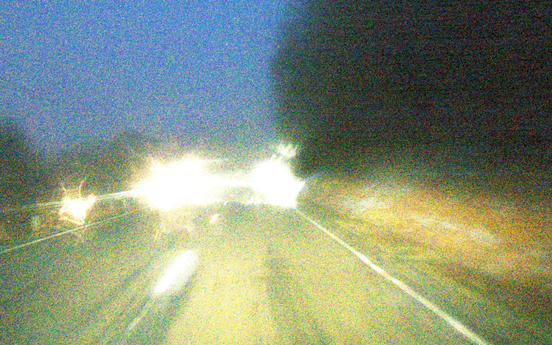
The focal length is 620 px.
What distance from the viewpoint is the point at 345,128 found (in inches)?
1793

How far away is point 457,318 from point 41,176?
78017mm

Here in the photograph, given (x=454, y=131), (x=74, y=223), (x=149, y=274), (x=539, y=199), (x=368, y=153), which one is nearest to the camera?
(x=149, y=274)

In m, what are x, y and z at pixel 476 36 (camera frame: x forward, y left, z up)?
(17.97, -5.81, 3.75)

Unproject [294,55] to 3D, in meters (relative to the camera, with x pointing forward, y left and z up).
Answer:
(34.48, -1.03, 6.24)

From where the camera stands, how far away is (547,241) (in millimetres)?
9628

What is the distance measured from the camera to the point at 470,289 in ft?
25.6

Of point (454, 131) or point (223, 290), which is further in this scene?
point (454, 131)

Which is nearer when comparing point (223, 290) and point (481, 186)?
point (223, 290)

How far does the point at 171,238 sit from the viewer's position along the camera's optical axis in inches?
584

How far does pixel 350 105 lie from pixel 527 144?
923 inches

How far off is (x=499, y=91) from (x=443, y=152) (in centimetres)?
377

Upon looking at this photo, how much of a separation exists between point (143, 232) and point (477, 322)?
1134 cm

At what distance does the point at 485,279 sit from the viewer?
879cm

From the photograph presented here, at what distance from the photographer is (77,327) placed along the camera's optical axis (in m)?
6.22

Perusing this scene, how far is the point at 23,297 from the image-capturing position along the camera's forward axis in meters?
7.64

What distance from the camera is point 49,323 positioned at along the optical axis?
254 inches

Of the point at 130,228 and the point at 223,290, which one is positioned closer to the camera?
the point at 223,290

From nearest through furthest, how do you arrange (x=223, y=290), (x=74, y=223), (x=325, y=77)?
(x=223, y=290) < (x=74, y=223) < (x=325, y=77)

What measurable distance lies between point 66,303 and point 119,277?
6.83 feet

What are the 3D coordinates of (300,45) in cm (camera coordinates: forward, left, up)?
(3209, -125, 629)

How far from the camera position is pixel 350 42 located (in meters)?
29.8

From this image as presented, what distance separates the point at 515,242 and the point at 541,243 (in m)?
0.86
